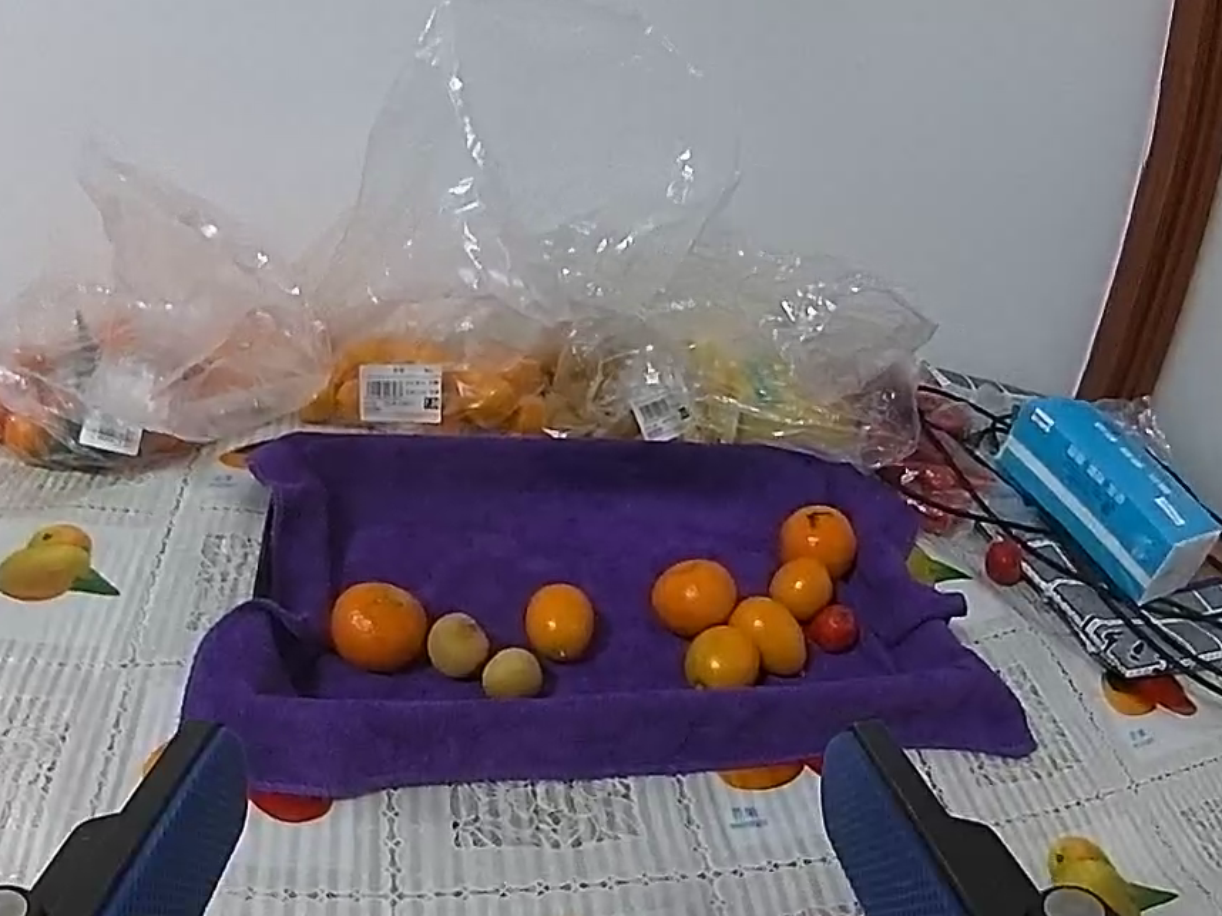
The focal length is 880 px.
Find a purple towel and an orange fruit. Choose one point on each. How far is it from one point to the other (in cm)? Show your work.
Purple towel: pixel (474, 522), depth ~ 49.2 cm
Orange fruit: pixel (379, 626), depth ~ 37.6 cm
Gap across the image ~ 5.5 cm
Depth gap = 49.2 - 37.6 = 11.6 cm
Straight-line distance = sqrt(gap across the image**2 + depth gap**2) = sqrt(5.5**2 + 11.6**2) = 12.8 cm
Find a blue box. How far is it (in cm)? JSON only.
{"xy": [1067, 458], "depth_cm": 51.0}
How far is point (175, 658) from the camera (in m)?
0.384
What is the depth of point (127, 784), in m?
0.321
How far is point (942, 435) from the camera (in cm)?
56.6
